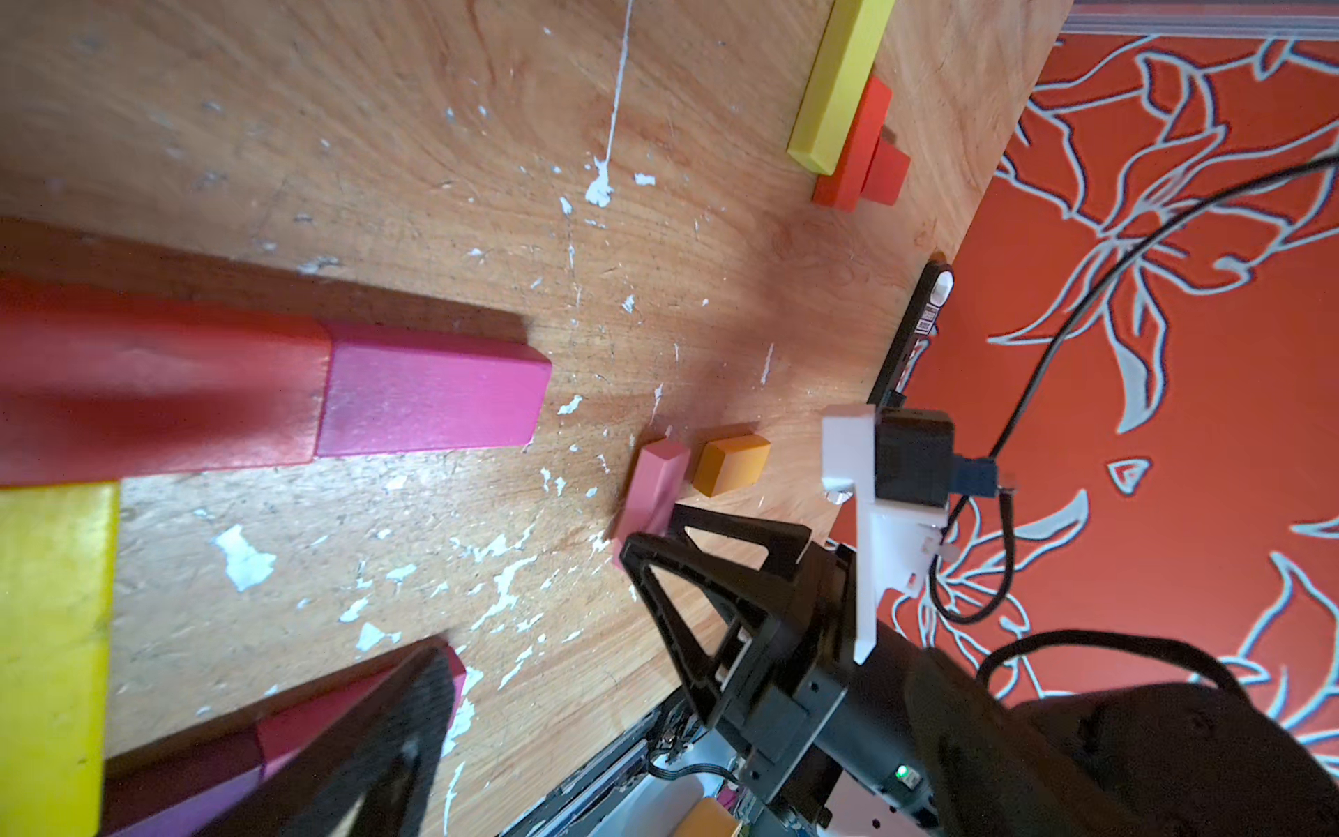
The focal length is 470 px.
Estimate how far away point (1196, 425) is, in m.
0.501
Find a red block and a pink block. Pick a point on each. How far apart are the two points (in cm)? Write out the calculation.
Red block: at (141, 385), depth ~ 8.3 cm
Pink block: at (420, 390), depth ~ 12.2 cm
Difference in the image plane ~ 2.9 cm
Depth difference = 12.2 - 8.3 = 3.9 cm
Distance = sqrt(difference in the image plane**2 + depth difference**2) = sqrt(2.9**2 + 3.9**2) = 4.9 cm
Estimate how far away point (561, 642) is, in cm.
24.8
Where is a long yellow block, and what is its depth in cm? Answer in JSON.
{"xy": [834, 111], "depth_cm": 21.6}
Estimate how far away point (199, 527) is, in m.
0.111
